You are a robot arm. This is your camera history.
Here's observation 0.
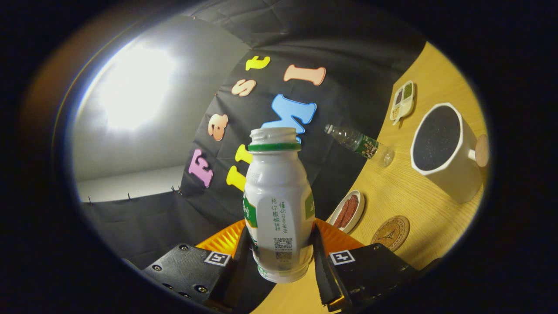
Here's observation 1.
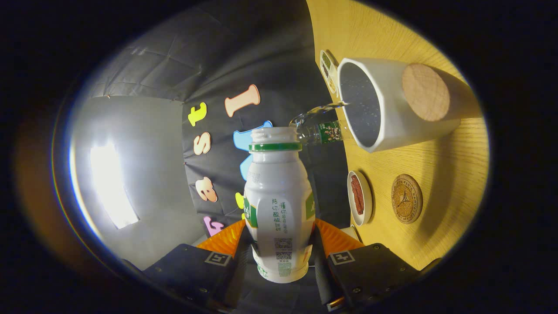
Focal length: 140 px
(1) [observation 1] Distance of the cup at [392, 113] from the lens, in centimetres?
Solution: 5.8 cm.
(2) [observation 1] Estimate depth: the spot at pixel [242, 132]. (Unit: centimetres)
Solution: 86.9 cm.
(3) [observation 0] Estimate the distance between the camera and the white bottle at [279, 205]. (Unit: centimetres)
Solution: 8.8 cm.
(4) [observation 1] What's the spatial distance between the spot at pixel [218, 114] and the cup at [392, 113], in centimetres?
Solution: 106.6 cm.
